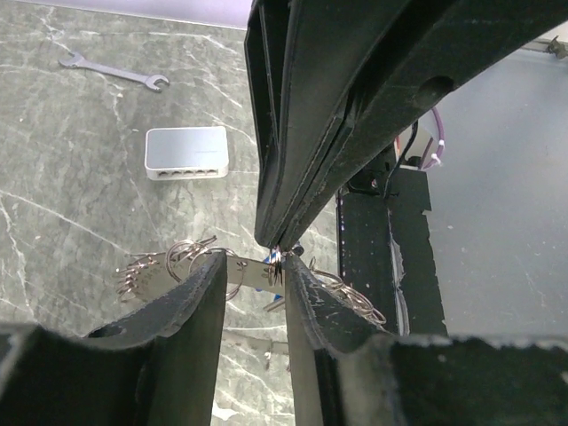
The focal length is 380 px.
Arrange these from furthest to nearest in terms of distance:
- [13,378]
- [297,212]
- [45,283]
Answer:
[45,283] > [297,212] > [13,378]

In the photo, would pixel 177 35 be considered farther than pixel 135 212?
Yes

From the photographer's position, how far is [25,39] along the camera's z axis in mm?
589

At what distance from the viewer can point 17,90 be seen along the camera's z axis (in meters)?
0.53

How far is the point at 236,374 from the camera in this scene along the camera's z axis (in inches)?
14.90

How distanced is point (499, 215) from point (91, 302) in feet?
1.70

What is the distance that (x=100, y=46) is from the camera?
23.75 inches

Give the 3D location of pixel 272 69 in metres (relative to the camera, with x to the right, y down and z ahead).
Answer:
(-0.004, -0.045, 0.122)

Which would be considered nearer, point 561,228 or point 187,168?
point 187,168

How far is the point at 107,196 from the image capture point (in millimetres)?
462

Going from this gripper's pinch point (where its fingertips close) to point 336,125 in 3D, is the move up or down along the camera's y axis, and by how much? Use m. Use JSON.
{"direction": "up", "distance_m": 0.041}

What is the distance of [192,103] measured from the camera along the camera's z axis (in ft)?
1.85

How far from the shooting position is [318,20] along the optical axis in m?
0.08

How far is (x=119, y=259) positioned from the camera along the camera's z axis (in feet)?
1.39

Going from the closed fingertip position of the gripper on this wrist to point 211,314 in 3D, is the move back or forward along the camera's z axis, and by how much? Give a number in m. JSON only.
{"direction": "back", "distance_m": 0.041}

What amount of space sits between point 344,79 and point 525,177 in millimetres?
592

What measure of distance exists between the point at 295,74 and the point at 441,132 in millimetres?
562

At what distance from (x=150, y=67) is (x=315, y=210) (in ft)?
1.85

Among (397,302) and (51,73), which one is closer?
(397,302)

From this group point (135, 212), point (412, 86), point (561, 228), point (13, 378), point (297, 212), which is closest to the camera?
point (13, 378)

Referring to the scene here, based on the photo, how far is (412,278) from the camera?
17.92 inches

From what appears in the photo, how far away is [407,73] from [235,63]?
58.8 cm

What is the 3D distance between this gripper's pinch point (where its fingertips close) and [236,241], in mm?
309

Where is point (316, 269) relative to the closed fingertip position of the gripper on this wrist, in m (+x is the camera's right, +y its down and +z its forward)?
(0.048, 0.047, 0.299)

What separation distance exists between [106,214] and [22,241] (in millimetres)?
93

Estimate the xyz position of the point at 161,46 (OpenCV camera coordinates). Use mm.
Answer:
(-201, -273, 621)

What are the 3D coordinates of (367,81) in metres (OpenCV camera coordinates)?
(0.020, -0.031, 0.091)
